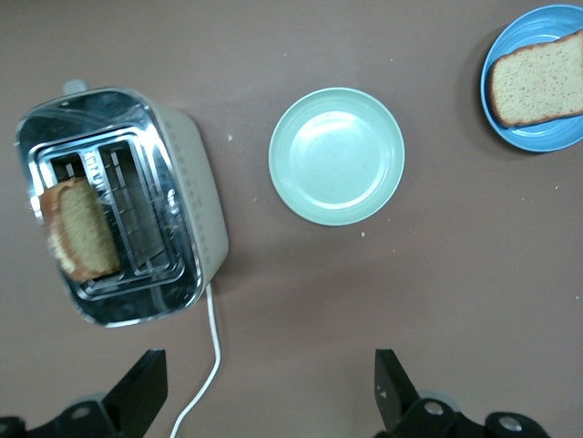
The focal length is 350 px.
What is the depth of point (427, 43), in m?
0.510
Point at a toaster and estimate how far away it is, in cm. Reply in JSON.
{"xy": [196, 210], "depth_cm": 40.6}
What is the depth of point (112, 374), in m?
0.599
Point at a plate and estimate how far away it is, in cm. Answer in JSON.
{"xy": [546, 139], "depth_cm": 52.2}
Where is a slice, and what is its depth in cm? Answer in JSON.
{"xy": [533, 83], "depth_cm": 49.7}
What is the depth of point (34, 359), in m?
0.592
